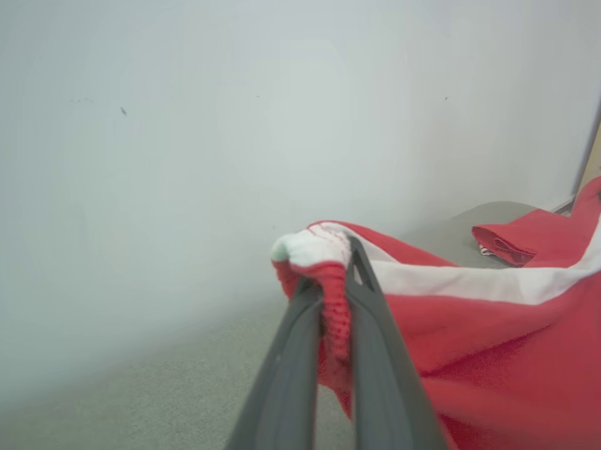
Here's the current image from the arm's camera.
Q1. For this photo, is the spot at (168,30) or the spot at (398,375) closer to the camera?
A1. The spot at (398,375)

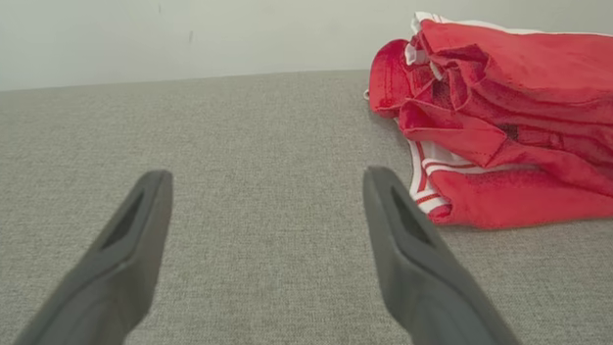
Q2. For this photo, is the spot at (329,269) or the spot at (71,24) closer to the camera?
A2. The spot at (329,269)

